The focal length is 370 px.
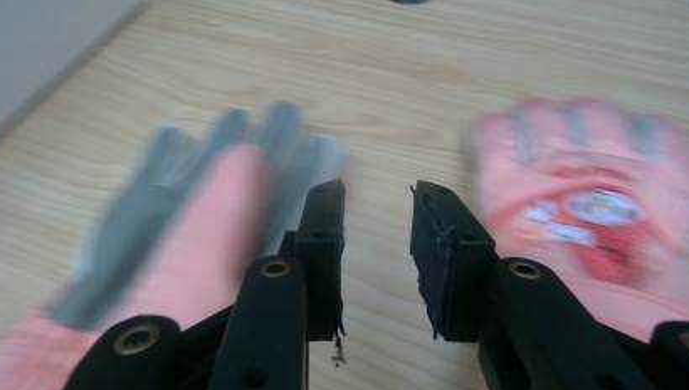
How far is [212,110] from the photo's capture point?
10.27 inches

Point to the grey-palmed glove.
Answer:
(180, 214)

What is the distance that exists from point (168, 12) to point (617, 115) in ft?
1.162

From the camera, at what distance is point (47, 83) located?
26.8cm

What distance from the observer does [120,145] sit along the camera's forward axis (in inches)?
9.66

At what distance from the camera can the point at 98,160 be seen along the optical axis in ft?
0.783

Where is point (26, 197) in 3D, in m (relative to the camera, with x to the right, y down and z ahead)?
(-0.198, 0.002, 0.224)

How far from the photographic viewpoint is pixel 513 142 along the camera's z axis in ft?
0.657

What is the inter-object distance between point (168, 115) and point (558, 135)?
0.817 feet

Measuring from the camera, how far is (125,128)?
25.3 centimetres

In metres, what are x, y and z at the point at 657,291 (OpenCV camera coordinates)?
(0.121, 0.037, 0.141)

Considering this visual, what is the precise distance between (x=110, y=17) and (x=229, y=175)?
242mm

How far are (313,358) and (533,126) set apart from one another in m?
0.171

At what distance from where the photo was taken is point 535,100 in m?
0.229

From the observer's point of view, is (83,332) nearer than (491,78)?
Yes

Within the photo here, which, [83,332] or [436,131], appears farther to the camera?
[436,131]

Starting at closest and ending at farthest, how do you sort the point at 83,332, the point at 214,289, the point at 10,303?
the point at 214,289
the point at 83,332
the point at 10,303

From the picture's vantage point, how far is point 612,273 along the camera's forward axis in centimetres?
15.0
